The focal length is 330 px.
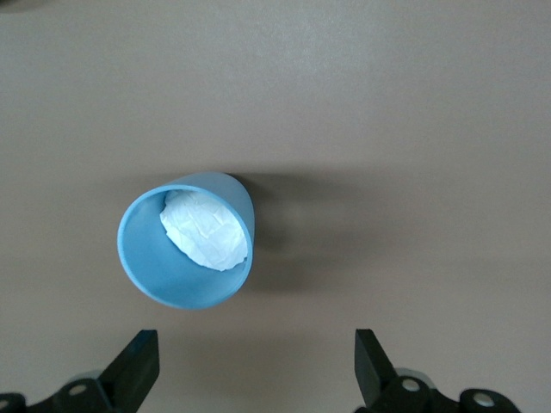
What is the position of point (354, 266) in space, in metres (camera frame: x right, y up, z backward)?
(0.070, -0.051, -0.306)

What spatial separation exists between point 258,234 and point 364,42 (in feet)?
0.58

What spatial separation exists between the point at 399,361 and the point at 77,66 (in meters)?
0.40

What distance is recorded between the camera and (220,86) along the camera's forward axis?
0.26m

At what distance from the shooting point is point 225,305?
32.1 cm

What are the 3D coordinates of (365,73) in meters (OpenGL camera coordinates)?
(0.068, 0.107, -0.259)

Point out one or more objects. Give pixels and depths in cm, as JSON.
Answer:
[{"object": "greyer blue cup", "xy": [159, 267], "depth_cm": 22.7}]

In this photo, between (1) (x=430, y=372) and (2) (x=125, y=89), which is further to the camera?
(1) (x=430, y=372)

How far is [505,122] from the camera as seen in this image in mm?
267

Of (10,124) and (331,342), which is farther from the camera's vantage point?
(331,342)

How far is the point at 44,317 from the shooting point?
328mm

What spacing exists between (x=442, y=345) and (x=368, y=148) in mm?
213

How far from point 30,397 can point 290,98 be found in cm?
41.3

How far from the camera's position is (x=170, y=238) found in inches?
9.97

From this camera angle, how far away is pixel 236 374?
345 millimetres

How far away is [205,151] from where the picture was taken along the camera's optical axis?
0.28m

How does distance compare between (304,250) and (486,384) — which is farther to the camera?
(486,384)

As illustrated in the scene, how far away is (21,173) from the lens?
0.29 meters
